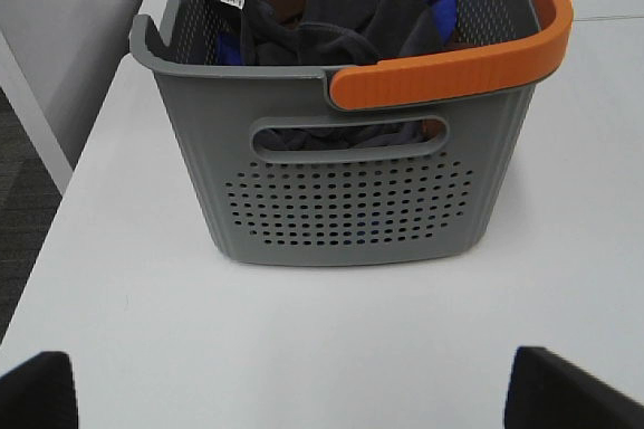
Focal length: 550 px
Give the distance from the end effector fingertips to the grey perforated basket at (x=349, y=213). Give it in centimeters.
28.3 cm

How far is the dark navy-grey towel at (x=327, y=38) beyond where the jaws currently end, along the gripper axis? Give it in centimeters.
39.7 cm

Lateral offset, tool tip to the dark navy-grey towel at (x=327, y=38)? Give it in centimeters.
3.6 cm to the right

